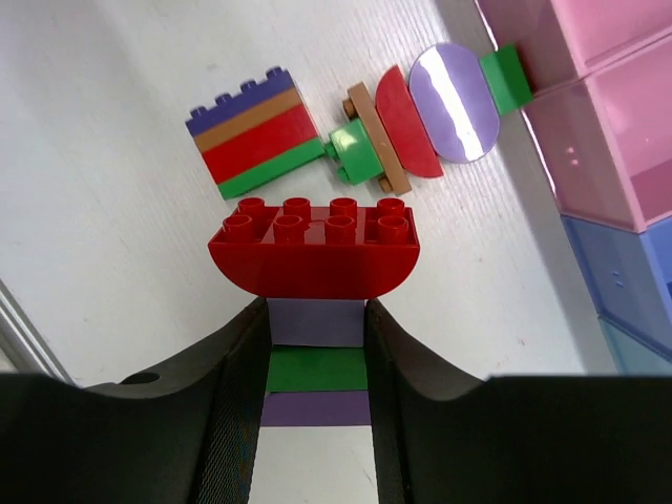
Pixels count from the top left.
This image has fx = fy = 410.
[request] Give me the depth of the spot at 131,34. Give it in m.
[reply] around 0.245 m
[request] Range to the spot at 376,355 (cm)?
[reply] around 10.5 cm
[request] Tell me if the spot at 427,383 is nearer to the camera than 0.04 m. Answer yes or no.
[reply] no
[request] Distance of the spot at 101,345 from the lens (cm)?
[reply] around 29.2 cm
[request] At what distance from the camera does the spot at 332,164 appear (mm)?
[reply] around 257 mm
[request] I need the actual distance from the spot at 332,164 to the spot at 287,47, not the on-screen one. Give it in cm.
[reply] around 7.3 cm
